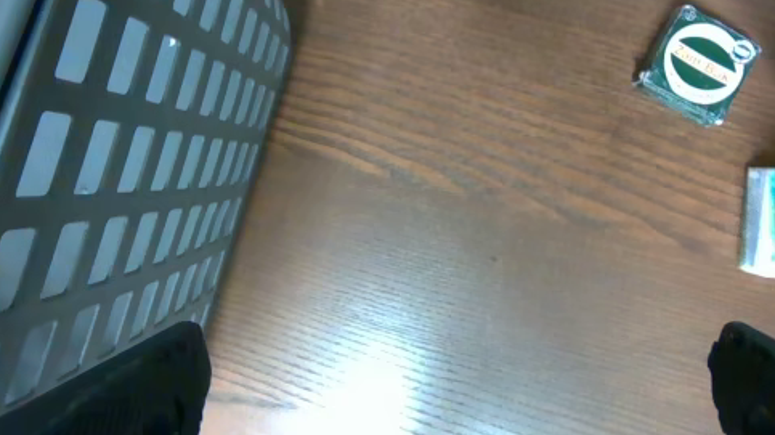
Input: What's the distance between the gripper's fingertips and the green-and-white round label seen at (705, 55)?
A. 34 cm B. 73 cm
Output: A
